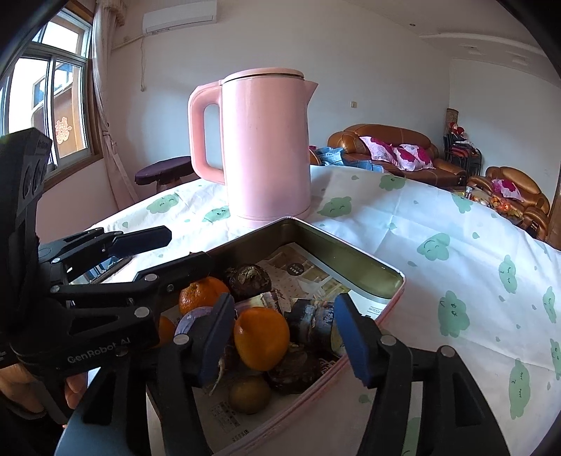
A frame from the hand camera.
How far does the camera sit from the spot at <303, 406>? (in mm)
roughly 97 millimeters
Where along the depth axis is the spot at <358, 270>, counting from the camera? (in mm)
roughly 198 millimeters
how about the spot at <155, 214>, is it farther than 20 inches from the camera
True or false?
false
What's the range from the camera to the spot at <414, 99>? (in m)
roughly 2.460 meters
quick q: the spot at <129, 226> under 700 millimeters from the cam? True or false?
true
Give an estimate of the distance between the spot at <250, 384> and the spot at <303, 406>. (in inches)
roughly 1.4 inches
